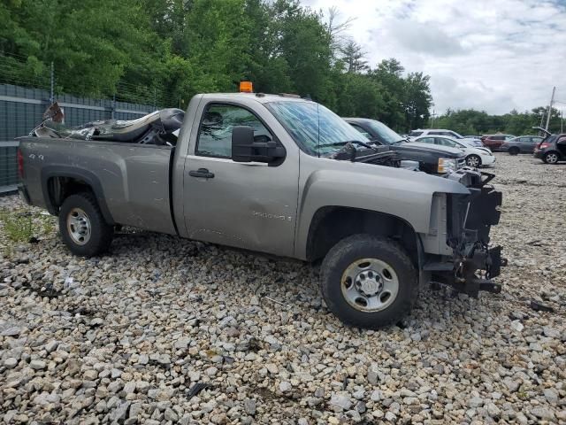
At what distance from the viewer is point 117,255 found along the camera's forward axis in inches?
228

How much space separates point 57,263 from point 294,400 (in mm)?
3584

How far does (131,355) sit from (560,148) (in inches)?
1012

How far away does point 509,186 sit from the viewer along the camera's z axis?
15.0 meters

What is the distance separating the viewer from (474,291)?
3.90 m

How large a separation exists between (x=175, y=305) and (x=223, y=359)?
1086 mm

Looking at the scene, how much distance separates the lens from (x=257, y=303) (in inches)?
181

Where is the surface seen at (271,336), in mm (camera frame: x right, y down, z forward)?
(-101, 1039, 3992)

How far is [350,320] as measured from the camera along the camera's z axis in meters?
4.04

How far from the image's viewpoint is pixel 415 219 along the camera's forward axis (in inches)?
146

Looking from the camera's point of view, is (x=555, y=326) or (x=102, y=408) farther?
(x=555, y=326)

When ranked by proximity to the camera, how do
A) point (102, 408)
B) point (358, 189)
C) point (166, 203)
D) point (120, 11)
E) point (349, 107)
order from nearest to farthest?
point (102, 408) < point (358, 189) < point (166, 203) < point (120, 11) < point (349, 107)

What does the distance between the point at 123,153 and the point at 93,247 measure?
1234mm

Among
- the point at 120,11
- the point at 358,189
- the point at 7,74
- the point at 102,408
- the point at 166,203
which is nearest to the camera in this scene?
the point at 102,408

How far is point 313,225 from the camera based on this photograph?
4.13 m

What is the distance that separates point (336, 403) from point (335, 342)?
81cm

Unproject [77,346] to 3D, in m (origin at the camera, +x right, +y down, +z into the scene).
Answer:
(-1.61, 1.05, 3.71)

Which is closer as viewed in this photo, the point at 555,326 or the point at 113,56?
the point at 555,326

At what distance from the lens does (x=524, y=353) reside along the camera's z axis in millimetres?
3840

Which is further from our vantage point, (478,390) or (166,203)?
(166,203)

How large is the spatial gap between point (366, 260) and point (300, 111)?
5.78 ft

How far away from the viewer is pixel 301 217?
163 inches

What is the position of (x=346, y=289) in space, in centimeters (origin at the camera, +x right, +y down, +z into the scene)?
(54, 65, 405)
